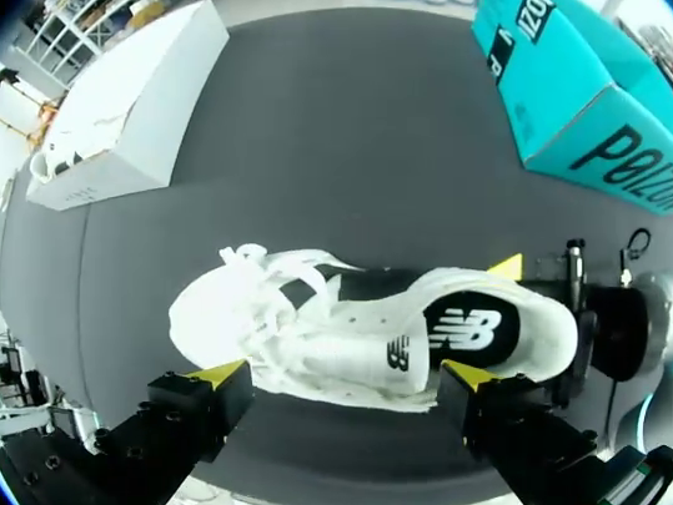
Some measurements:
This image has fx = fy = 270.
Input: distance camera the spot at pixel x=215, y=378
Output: 82 millimetres.
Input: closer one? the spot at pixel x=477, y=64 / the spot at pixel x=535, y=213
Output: The spot at pixel x=535, y=213.
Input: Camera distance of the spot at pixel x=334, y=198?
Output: 239 millimetres.
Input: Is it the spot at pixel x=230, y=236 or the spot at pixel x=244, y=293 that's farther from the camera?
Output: The spot at pixel x=230, y=236.
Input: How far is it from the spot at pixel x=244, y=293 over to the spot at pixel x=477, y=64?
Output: 394 millimetres.
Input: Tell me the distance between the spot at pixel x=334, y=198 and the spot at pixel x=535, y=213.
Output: 211 millimetres.
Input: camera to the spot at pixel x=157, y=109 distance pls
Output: 212 millimetres.
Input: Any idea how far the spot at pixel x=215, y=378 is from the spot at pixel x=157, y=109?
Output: 291 millimetres.
